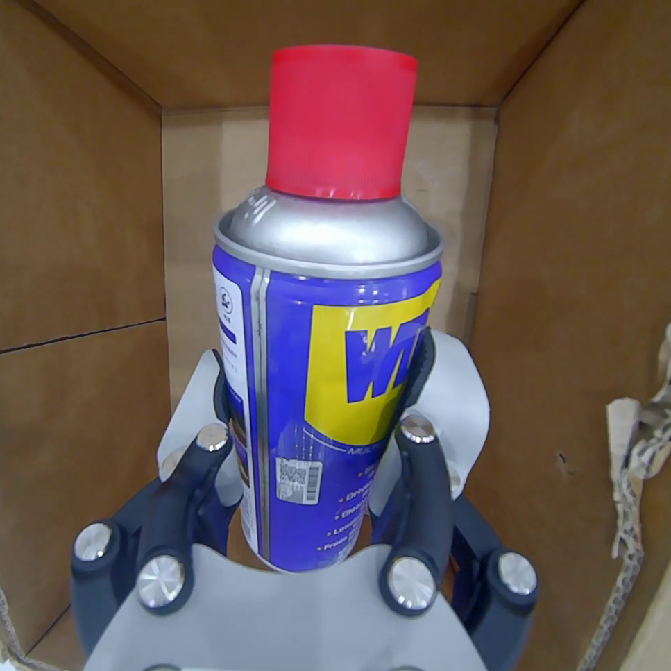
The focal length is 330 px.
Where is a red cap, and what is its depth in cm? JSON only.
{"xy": [338, 103], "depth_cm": 6.2}
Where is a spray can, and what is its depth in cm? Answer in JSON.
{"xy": [327, 266], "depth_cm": 6.7}
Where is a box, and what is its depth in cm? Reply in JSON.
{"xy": [58, 153], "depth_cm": 14.6}
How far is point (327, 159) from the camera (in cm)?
6.7
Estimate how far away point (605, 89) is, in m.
0.10
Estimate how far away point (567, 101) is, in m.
0.12
